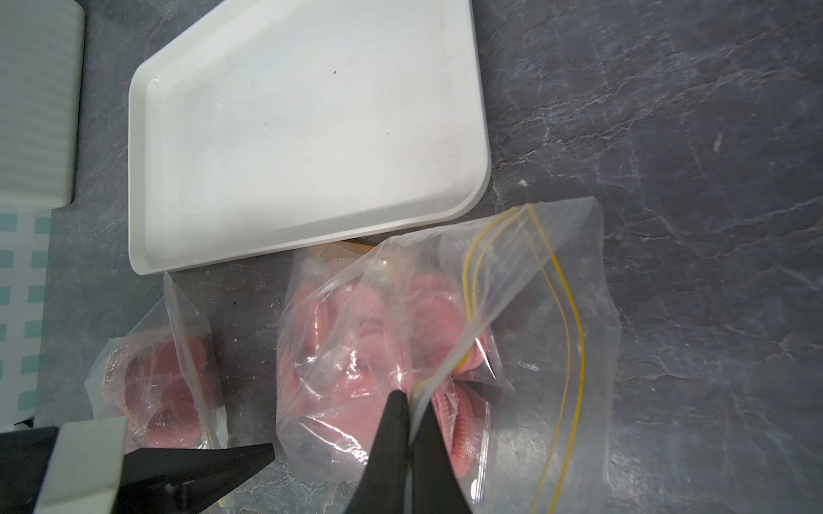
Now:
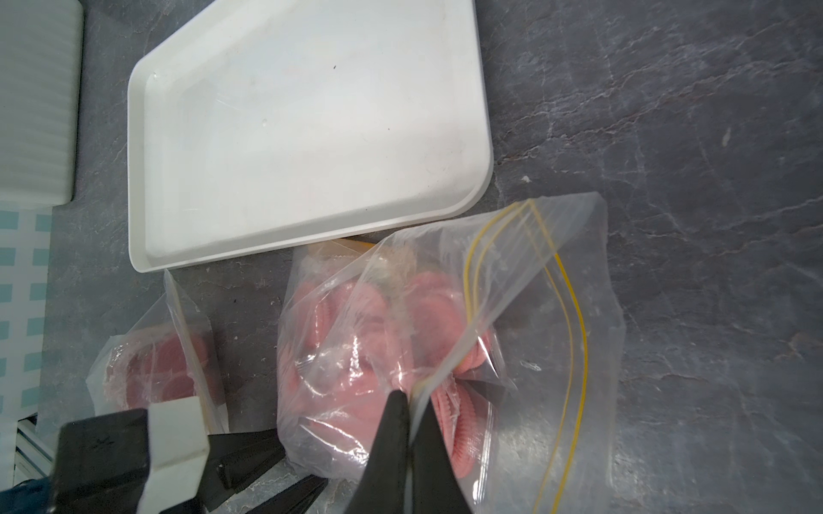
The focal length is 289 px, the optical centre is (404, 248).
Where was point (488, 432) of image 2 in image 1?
[486, 432]
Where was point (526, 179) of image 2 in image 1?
[523, 183]
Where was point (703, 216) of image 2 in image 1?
[696, 219]
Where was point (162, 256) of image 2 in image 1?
[162, 259]
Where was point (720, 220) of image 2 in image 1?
[712, 224]
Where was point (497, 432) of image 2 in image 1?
[495, 432]
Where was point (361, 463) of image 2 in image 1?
[361, 462]
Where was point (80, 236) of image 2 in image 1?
[79, 238]
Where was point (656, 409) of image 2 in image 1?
[651, 409]
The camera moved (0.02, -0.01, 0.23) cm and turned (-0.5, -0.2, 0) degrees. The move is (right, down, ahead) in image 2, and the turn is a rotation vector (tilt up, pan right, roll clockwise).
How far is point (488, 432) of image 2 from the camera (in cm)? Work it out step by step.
Match in image 1: (486, 432)
Lens distortion: small, but non-square pixels can throw off triangulation
Depth by eye: about 16.9 cm
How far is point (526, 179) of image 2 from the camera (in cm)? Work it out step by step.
Match in image 1: (523, 183)
Lens distortion: small
Without the rotation = (523, 183) rotated by (0.5, 0.2, 0) degrees = (524, 180)
Parallax in x = 524 - 526 = -2 px, too small to triangulate
Depth by eye: about 17.0 cm
